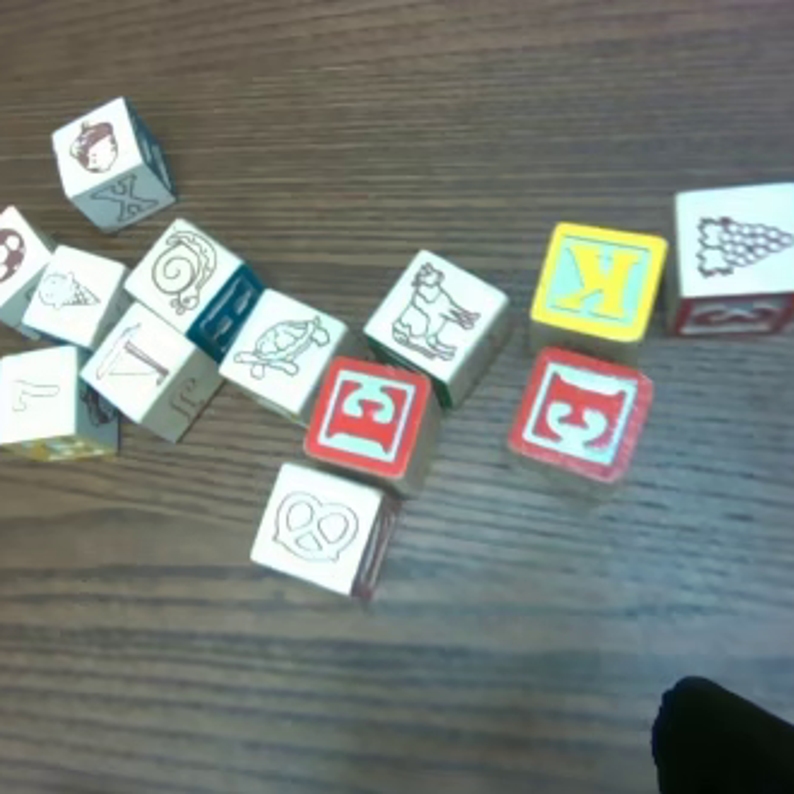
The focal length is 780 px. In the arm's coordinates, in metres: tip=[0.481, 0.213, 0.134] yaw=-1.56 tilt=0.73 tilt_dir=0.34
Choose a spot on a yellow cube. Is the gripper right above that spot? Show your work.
Yellow cube: at (597, 285)
Where the gripper would land: (420, 671)
Gap right in the picture ~ 0.054 m
Gap up in the picture ~ 0.100 m
Picture right, in the arm's axes = (cos(yaw), sin(yaw)) = (cos(-1.56), sin(-1.56)) = (0.011, -1.000)
Picture up, in the arm's axes = (-sin(yaw), cos(yaw)) = (1.000, 0.011)
Move = gap right * picture right + gap up * picture up = 0.054 * (0.011, -1.000) + 0.100 * (1.000, 0.011) = (0.101, -0.053) m
Target = tip + move = (0.481, 0.213) + (0.101, -0.053) = (0.582, 0.160) m
Distance to move = sqrt(0.101**2 + (-0.053)**2) = 0.114 m
Lined up (within 0.02 m)? 0.114 >= 0.02, so no
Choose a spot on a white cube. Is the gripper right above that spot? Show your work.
White cube: at (116, 181)
Where the gripper would land: (420, 671)
Gap right in the picture ~ -0.096 m
Gap up in the picture ~ 0.162 m
Picture right, in the arm's axes = (cos(yaw), sin(yaw)) = (cos(-1.56), sin(-1.56)) = (0.011, -1.000)
Picture up, in the arm's axes = (-sin(yaw), cos(yaw)) = (1.000, 0.011)
Move = gap right * picture right + gap up * picture up = -0.096 * (0.011, -1.000) + 0.162 * (1.000, 0.011) = (0.161, 0.098) m
Target = tip + move = (0.481, 0.213) + (0.161, 0.098) = (0.642, 0.311) m
Distance to move = sqrt(0.161**2 + 0.098**2) = 0.188 m
Lined up (within 0.02 m)? 0.188 >= 0.02, so no
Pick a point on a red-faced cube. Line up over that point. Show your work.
Red-faced cube: at (374, 429)
Where the gripper would land: (420, 671)
Gap right in the picture ~ -0.007 m
Gap up in the picture ~ 0.065 m
Picture right, in the arm's axes = (cos(yaw), sin(yaw)) = (cos(-1.56), sin(-1.56)) = (0.011, -1.000)
Picture up, in the arm's axes = (-sin(yaw), cos(yaw)) = (1.000, 0.011)
Move = gap right * picture right + gap up * picture up = -0.007 * (0.011, -1.000) + 0.065 * (1.000, 0.011) = (0.065, 0.008) m
Target = tip + move = (0.481, 0.213) + (0.065, 0.008) = (0.546, 0.221) m
Distance to move = sqrt(0.065**2 + 0.008**2) = 0.065 m
Already lined up (within 0.02 m)? 0.065 >= 0.02, so no
